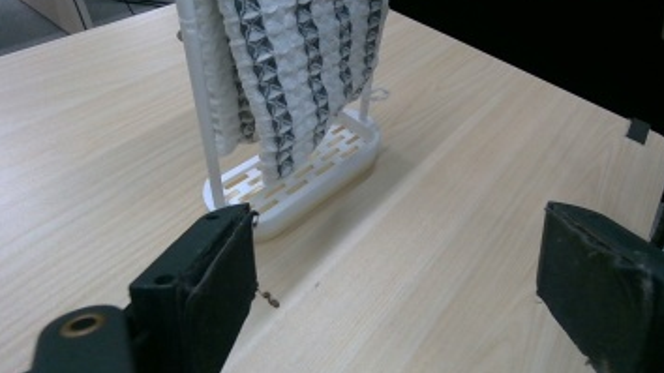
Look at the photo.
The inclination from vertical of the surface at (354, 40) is 4°.
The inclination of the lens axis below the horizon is 48°.
